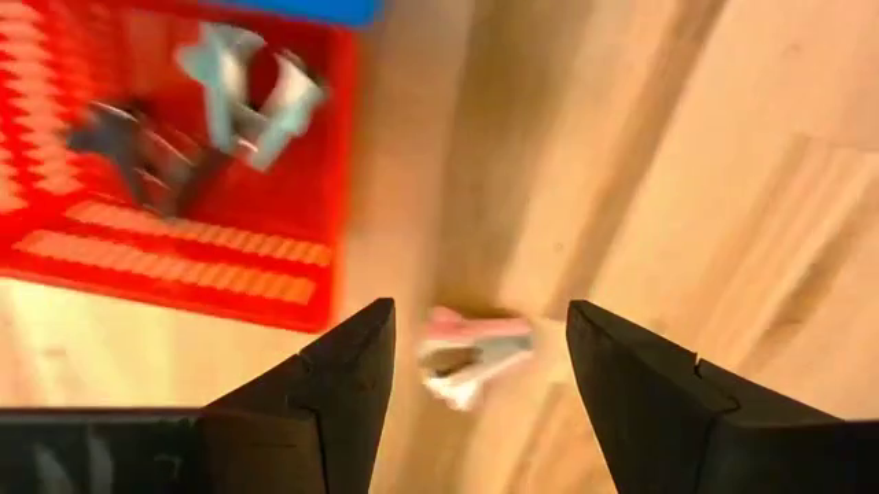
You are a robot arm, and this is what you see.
finger-to-pink stapler remover at (467, 353) gap:
0.125 m
the red bin at (166, 206) up/down offset (gripper frame):
up by 0.007 m
hand lateral shift for the red bin at (166, 206):
left by 0.133 m
the red bin at (166, 206) depth along approach from fingertips:
0.094 m
